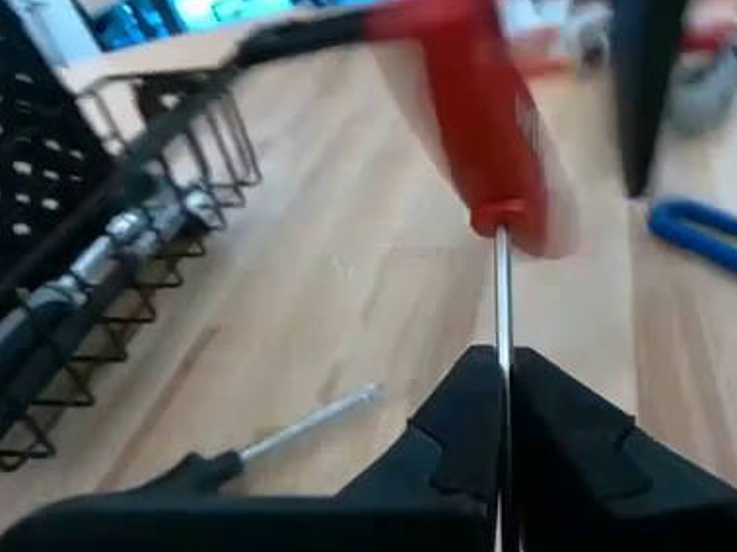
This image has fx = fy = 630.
Question: Depth estimate for the surface at (242,47), please. I need it in inches.
Answer: ~29.7 in

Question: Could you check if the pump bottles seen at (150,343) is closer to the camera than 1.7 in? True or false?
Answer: I can't find the pump bottles in this picture.

Question: Checking: how far is the red-handled screwdriver seen at (471,98) from the surface at (667,100) (inches)?
Answer: ~2.3 in

Question: Say the depth of the surface at (368,331). I need it in inches.
Answer: ~11.9 in

